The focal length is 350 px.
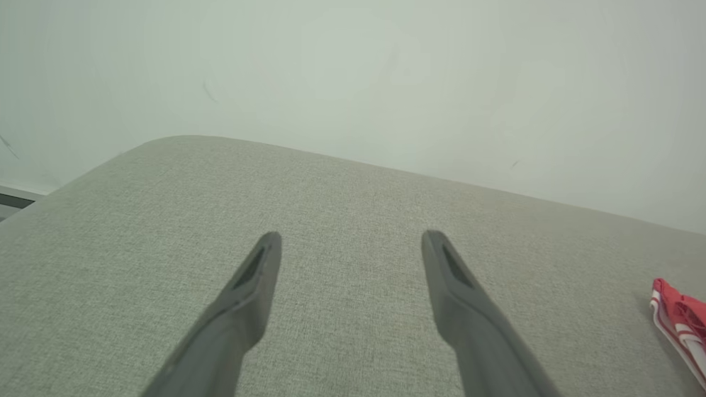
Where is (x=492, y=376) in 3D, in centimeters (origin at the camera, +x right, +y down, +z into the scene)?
(2.7, 3.4, 6.3)

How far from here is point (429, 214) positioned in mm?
364

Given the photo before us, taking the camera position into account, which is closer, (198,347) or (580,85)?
(198,347)

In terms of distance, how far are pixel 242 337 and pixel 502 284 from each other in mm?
254

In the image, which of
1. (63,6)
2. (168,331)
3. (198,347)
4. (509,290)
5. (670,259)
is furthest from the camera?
(63,6)

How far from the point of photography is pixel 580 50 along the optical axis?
570 millimetres

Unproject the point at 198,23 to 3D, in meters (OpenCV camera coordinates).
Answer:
(-0.255, -0.290, 0.583)

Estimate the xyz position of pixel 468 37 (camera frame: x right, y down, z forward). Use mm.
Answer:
(184, -256, 574)

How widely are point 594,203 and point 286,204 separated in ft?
2.085

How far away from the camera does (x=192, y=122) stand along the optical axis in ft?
2.127

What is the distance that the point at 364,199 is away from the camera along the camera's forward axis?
37.0 centimetres

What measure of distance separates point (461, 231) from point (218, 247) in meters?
0.227

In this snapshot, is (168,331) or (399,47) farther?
(399,47)

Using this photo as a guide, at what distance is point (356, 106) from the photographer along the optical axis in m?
0.627

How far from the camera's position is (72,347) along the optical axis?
181 millimetres

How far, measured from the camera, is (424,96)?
615 millimetres

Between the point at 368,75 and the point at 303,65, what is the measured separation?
0.363 feet

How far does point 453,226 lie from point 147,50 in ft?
1.945

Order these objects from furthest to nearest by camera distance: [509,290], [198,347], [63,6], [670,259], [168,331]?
[63,6] > [670,259] > [509,290] > [168,331] > [198,347]

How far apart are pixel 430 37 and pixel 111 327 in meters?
0.577

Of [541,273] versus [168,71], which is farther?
[168,71]

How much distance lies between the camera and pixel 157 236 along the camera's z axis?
271 millimetres

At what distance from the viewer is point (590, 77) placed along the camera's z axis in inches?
23.02
